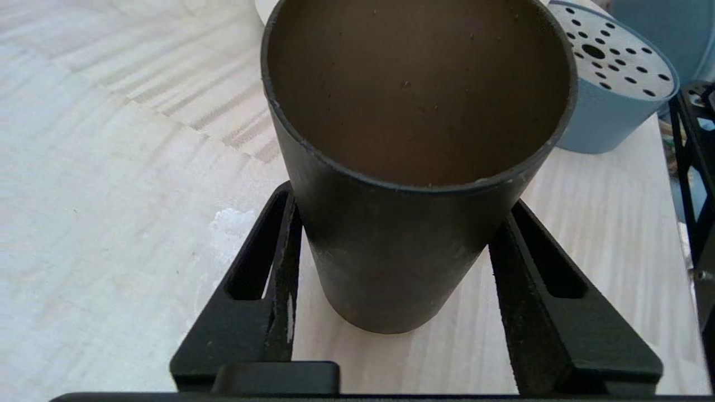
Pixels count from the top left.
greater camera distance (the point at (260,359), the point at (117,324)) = point at (117,324)
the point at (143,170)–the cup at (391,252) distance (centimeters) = 15.9
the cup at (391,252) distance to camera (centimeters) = 10.2
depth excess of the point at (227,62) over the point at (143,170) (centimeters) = 6.5
